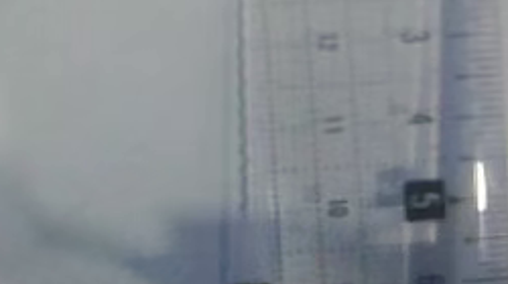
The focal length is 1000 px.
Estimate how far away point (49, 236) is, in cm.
12.3
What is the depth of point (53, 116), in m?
0.12
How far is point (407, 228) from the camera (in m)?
0.12
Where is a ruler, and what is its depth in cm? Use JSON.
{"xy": [376, 214], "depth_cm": 12.3}
